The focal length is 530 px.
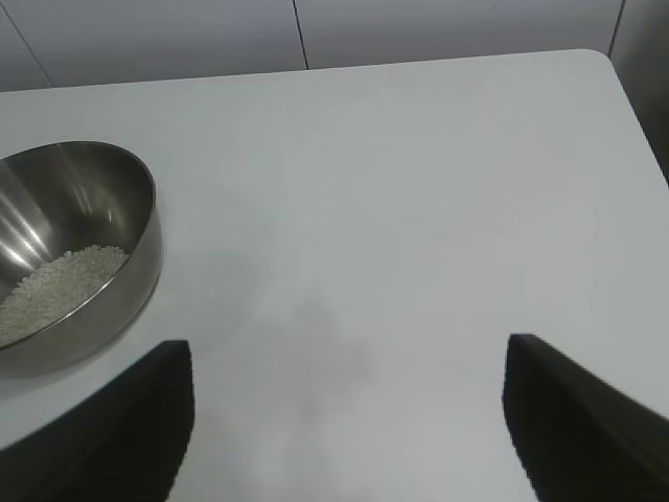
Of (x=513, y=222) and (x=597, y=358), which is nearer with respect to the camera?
(x=597, y=358)

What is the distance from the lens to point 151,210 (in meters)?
0.402

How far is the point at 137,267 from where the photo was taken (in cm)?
38.9

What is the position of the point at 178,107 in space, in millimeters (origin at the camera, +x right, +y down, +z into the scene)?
(-192, -159, 647)

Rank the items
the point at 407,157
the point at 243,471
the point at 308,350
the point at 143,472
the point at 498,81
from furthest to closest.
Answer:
the point at 498,81, the point at 407,157, the point at 308,350, the point at 243,471, the point at 143,472

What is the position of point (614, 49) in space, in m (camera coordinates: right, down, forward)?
(0.330, -0.227, 0.648)

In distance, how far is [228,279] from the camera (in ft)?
1.454

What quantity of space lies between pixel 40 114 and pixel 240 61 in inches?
10.11

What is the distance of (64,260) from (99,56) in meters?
0.376

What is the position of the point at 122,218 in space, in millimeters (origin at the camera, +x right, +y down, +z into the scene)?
(-195, -20, 489)

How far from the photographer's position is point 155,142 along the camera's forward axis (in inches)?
23.54

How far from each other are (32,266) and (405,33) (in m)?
0.484

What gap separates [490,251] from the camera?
433 mm

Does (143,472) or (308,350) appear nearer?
(143,472)

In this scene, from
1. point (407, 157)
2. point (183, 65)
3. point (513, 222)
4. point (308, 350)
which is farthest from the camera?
point (183, 65)

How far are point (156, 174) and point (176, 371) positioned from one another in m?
0.482

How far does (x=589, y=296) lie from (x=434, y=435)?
0.518 feet

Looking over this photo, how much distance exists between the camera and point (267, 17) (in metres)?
0.666

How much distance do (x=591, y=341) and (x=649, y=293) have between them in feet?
0.210

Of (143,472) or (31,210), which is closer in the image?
(143,472)

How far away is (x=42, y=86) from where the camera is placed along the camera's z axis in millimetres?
779

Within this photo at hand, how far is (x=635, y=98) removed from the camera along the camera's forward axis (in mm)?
690

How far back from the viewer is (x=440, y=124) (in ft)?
1.842
